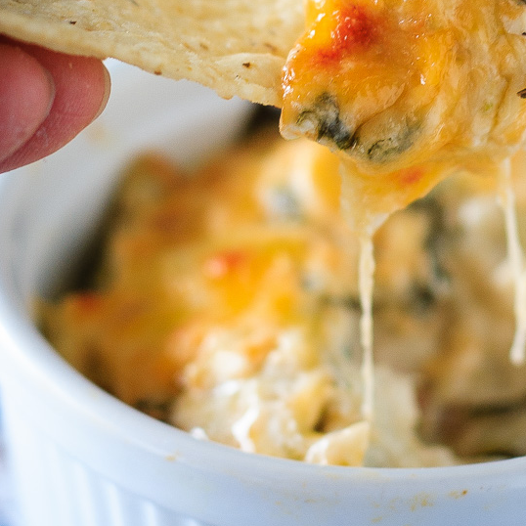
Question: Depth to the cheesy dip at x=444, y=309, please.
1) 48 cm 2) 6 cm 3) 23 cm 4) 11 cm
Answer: 3

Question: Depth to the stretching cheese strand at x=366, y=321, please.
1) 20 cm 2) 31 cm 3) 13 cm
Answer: 1

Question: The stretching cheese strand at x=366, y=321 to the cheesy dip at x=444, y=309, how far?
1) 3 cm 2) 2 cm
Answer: 1

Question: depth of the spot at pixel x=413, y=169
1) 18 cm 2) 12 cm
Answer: 1

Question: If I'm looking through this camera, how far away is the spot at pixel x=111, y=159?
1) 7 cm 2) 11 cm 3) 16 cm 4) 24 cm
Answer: 4

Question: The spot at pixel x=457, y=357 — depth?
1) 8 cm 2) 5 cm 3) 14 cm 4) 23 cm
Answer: 4

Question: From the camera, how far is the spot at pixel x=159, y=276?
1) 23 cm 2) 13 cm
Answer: 1

